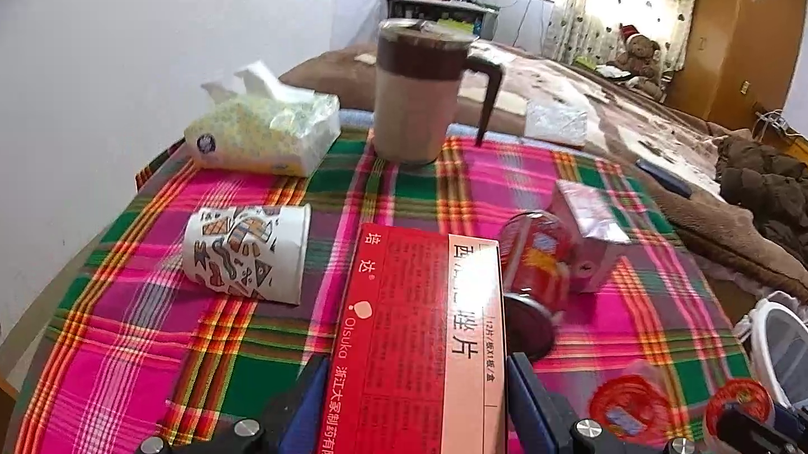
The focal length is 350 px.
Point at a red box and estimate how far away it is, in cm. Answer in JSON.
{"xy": [413, 433], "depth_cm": 9.5}
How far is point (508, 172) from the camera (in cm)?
33.9
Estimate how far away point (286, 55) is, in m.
1.30
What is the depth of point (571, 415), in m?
0.08
